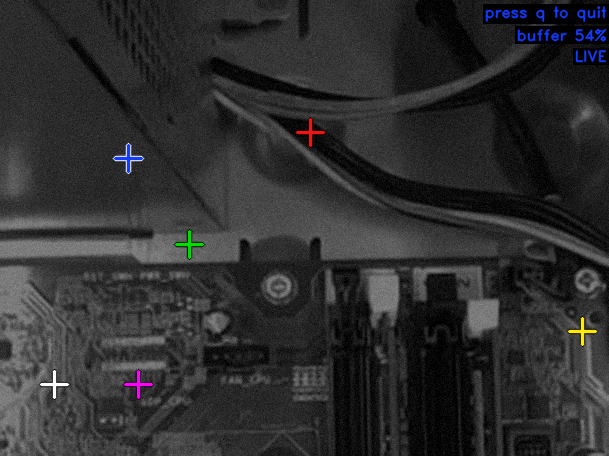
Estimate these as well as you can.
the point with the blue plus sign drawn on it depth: 5 in
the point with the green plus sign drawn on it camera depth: 8 in
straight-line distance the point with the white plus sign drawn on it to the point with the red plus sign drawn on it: 3 in
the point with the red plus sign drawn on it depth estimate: 8 in
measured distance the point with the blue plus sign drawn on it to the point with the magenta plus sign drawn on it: 3 in
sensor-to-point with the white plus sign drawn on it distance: 8 in
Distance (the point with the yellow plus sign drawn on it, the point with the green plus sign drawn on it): 4 in
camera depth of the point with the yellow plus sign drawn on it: 8 in
